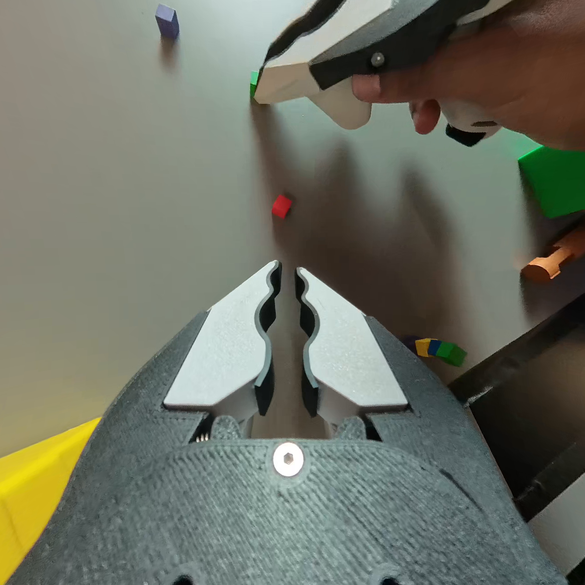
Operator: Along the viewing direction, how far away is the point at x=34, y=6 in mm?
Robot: About 153 millimetres
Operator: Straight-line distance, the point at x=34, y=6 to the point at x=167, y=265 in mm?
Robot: About 179 millimetres
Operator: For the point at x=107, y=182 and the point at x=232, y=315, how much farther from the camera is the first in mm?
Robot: About 59 millimetres
